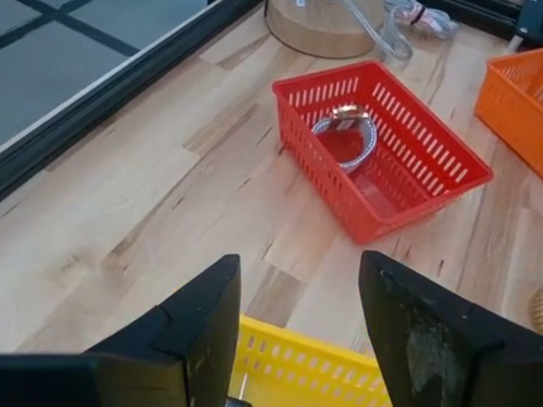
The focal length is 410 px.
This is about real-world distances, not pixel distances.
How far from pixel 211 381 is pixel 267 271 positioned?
0.23 m

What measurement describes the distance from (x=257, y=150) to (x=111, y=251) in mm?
152

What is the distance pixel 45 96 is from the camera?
160.3 cm

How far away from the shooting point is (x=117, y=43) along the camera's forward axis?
188.5cm

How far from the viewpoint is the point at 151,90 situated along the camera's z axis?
39.8cm

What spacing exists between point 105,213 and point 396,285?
0.27 metres

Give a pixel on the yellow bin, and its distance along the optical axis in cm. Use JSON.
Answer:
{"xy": [301, 373], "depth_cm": 23.1}

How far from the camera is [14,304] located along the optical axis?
0.849ft

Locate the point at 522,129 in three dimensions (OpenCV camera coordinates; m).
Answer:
(0.236, -0.070, 0.382)

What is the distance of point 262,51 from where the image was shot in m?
0.46

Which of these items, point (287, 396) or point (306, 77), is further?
point (306, 77)

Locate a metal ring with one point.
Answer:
[344, 134]

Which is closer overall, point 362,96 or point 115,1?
point 362,96

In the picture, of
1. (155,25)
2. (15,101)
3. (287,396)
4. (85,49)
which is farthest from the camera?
(155,25)

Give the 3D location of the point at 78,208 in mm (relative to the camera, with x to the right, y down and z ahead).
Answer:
(-147, 4, 307)

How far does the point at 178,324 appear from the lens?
6.6 centimetres

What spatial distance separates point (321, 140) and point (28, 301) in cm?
26.2

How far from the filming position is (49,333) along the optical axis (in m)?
0.25

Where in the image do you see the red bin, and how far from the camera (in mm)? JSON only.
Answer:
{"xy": [415, 134], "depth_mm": 353}

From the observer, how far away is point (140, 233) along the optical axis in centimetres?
30.2
